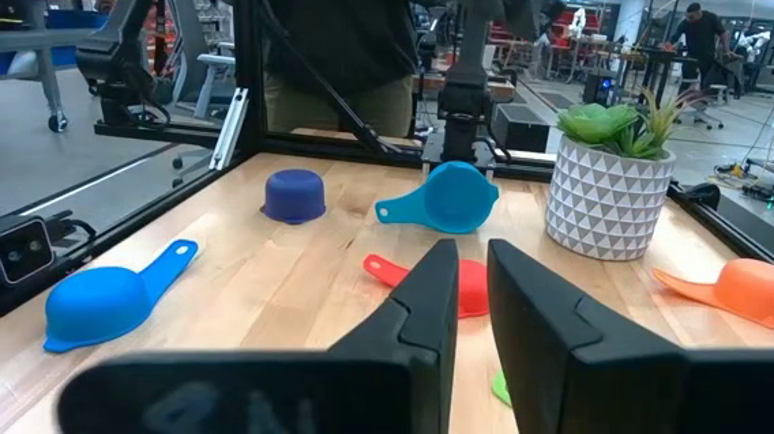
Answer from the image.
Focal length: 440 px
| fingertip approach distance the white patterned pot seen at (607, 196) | 14 in. |
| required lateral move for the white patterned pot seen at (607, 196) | Right. |
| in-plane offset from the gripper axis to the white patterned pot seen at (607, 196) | Right 7 in, then down 5 in. |
